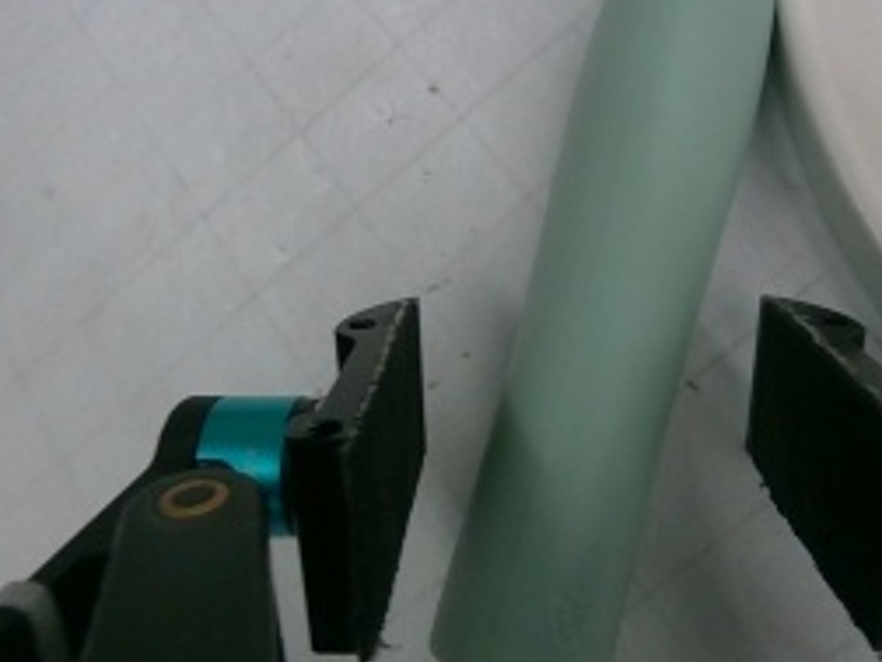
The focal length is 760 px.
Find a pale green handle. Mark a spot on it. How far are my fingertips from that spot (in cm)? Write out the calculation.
Where the fingertips would meet: pixel (571, 372), depth ≈ 11.2 cm
Pale green handle: pixel (677, 54), depth ≈ 9.8 cm
Ahead = object depth - fingertip depth = 9.8 - 11.2 = -1.4 cm
Right of the fingertips ≈ 1.3 cm
Down from the fingertips ≈ -4.2 cm
Distance = √(ahead² + right² + down²) = √((-1.4)² + 1.3² + (-4.2)²) = 4.6 cm
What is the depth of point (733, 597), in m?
0.104
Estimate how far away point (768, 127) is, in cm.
11.5
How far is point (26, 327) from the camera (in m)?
0.146
